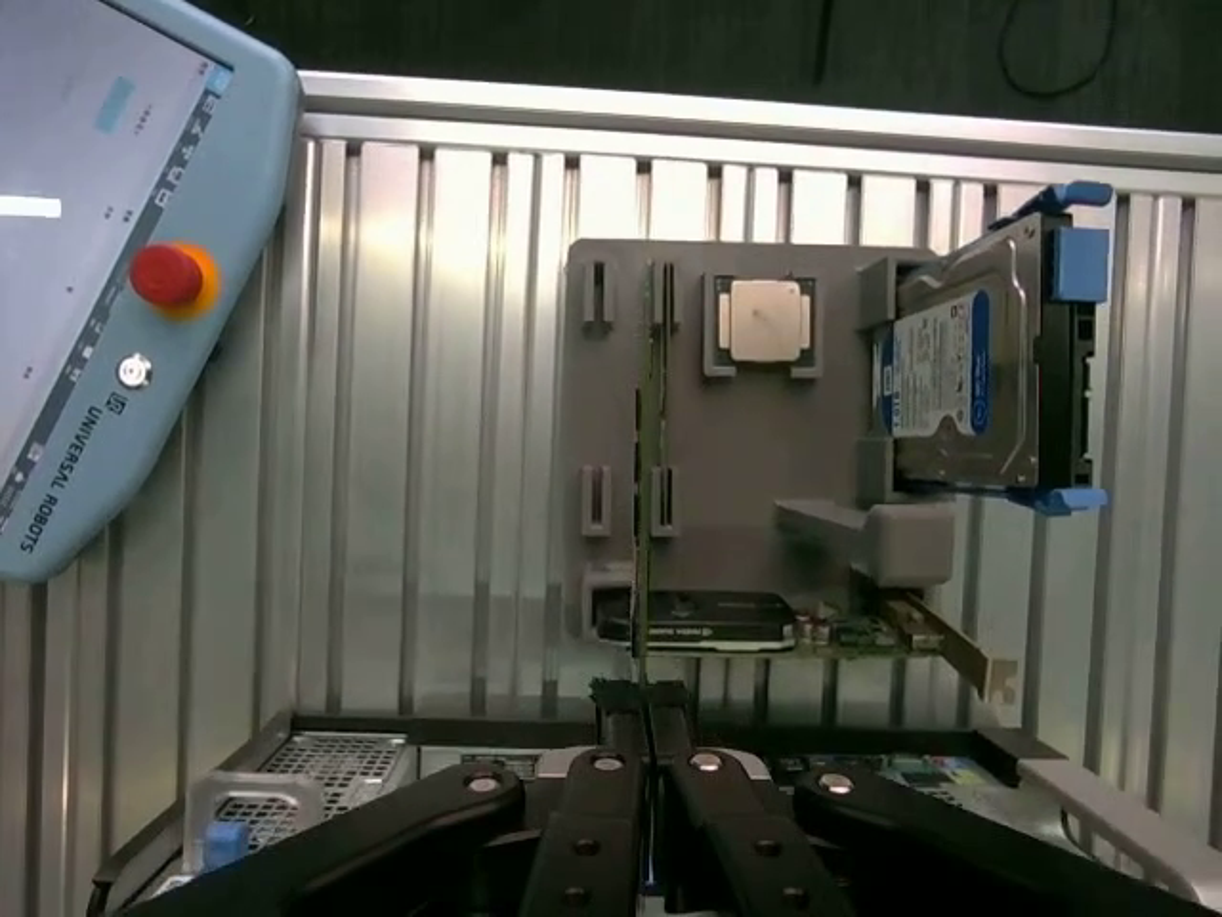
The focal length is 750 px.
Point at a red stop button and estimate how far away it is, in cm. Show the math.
Location: (167, 276)
Edges: (167, 245), (167, 306)
Size in pixels = 306 - 245 = 61 px
Physical size ≈ 2.8 cm
Distance = focal length * physical size / size in pixels = 750 * 2.8 / 61 = 34.4 cm
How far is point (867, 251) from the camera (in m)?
0.418
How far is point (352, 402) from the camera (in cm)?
40.9
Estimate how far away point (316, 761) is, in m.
0.373
